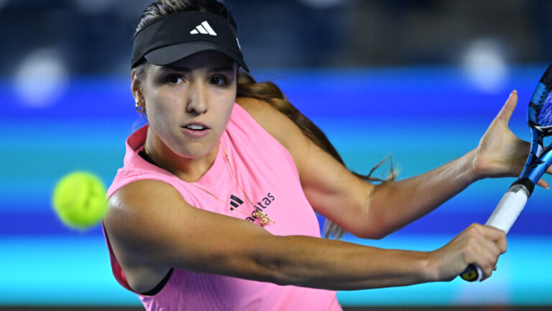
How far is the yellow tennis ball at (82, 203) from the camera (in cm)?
930.4
